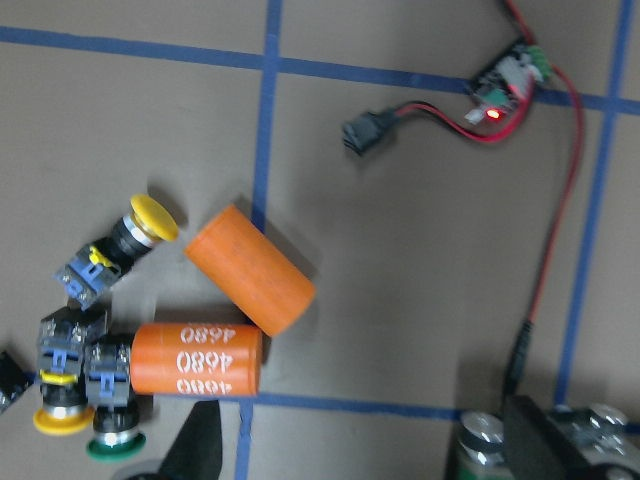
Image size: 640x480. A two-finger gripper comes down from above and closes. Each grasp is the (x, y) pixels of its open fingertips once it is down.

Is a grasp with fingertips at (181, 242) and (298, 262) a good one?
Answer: No

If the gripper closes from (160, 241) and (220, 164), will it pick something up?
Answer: No

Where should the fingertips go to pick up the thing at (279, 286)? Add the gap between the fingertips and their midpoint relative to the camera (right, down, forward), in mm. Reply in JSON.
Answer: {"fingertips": [[220, 298], [288, 233]], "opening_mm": 67, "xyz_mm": [-48, 17, 323]}

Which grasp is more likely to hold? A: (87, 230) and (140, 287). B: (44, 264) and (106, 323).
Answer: A

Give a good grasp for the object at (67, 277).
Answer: [[100, 219], [151, 276]]

